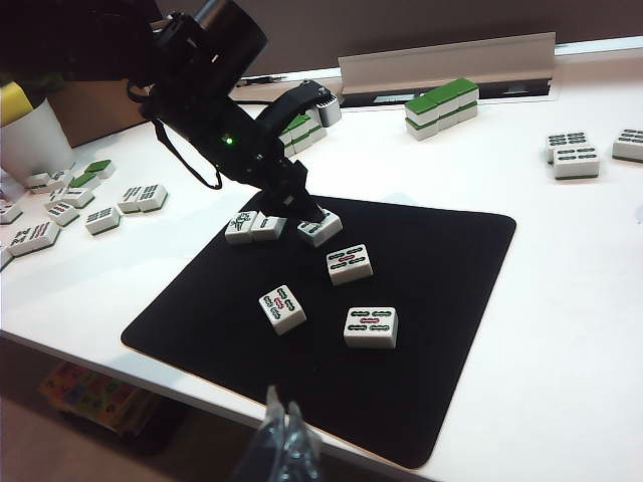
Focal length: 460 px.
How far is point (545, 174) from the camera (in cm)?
52.7
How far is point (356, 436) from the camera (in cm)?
35.2
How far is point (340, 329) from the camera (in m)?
0.43
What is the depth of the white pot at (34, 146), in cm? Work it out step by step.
True span ≈ 10.9 cm
Opposite edges: (18, 119), (43, 171)
Span in the image = sqrt((43 - 18)^2 + (171 - 119)^2) = 58 px
Depth = focal length * true span / span in the image = 460 * 10.9 / 58 = 86.4 cm
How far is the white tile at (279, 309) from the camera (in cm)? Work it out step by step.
True span ≈ 3.2 cm
Opposite edges: (268, 317), (297, 300)
Span in the image = sqrt((297 - 268)^2 + (317 - 300)^2) = 34 px
Depth = focal length * true span / span in the image = 460 * 3.2 / 34 = 43.3 cm
